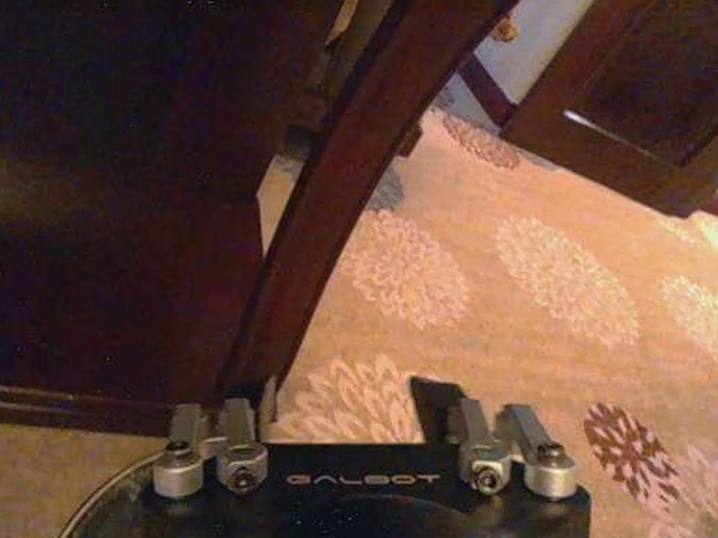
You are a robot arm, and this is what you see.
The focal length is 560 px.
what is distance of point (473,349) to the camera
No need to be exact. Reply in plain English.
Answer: About 1.3 m.
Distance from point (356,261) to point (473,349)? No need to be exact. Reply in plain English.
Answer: About 0.3 m.
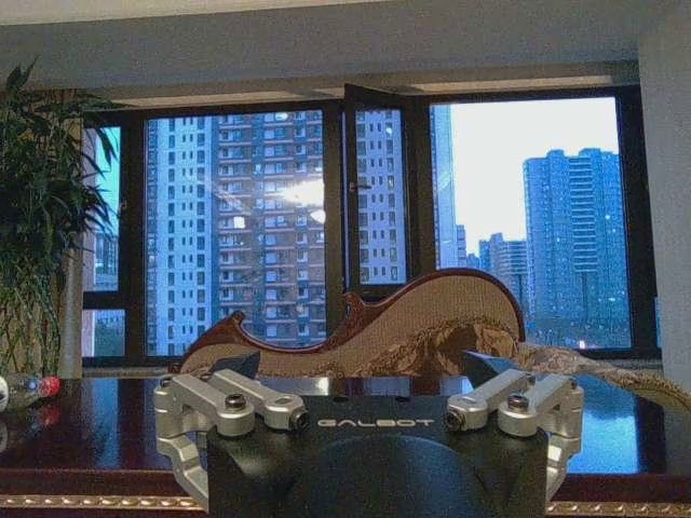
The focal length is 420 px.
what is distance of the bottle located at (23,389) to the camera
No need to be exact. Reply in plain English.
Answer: About 0.7 m.
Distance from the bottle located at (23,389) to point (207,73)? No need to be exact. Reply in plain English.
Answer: About 1.8 m.
